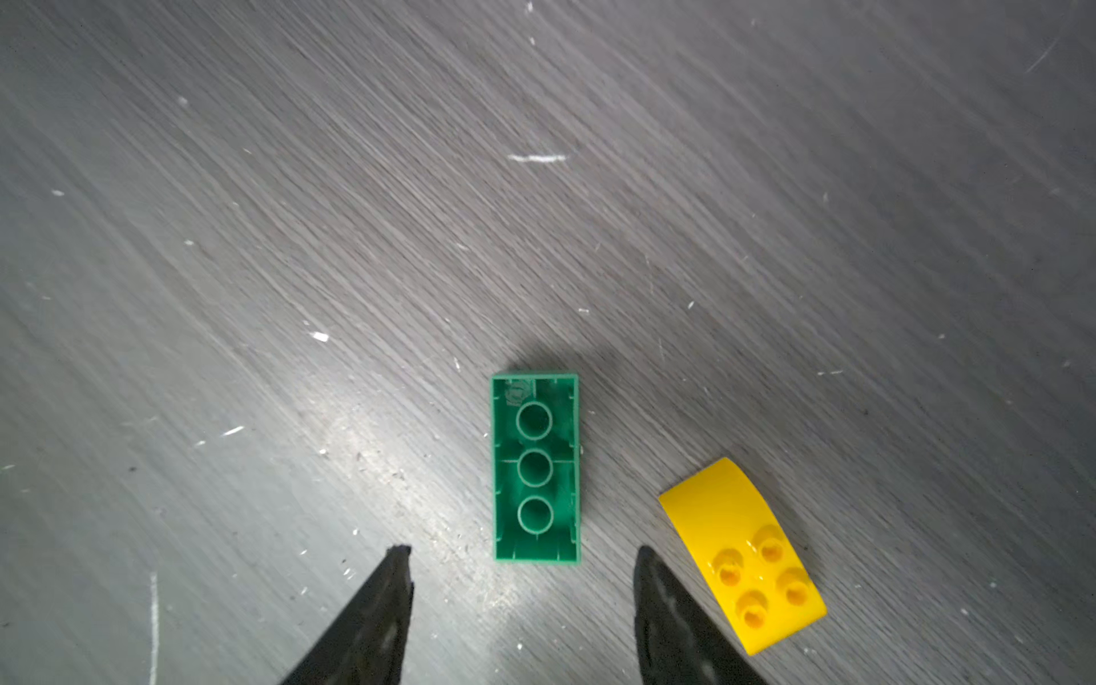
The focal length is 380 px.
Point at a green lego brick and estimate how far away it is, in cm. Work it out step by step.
Location: (534, 401)
Endpoints: (493, 469), (578, 468)
Apparent span = sqrt((578 - 493)^2 + (469 - 468)^2) = 85 px
Actual span ≈ 3.2 cm
Depth = focal length * actual span / apparent span = 380 * 3.2 / 85 = 14.3 cm
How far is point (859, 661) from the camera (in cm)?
15.0
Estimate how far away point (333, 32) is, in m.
0.163
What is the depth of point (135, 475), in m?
0.175
